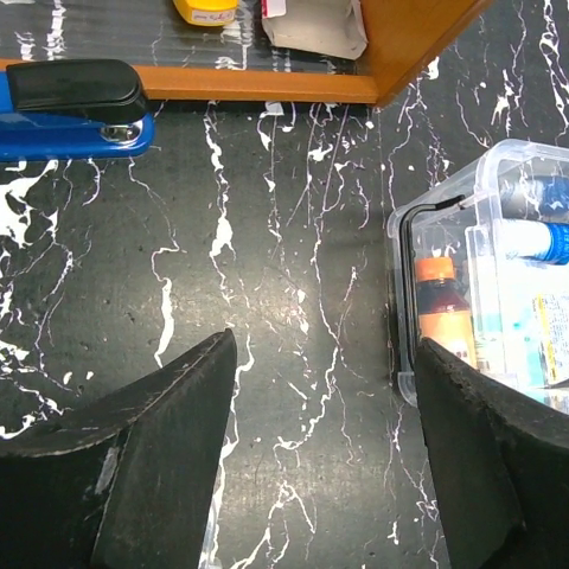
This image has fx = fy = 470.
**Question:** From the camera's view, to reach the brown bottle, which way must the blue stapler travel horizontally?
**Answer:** right

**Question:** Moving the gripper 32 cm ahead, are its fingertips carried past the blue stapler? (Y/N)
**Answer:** Y.

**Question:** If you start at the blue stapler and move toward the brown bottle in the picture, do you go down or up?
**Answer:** down

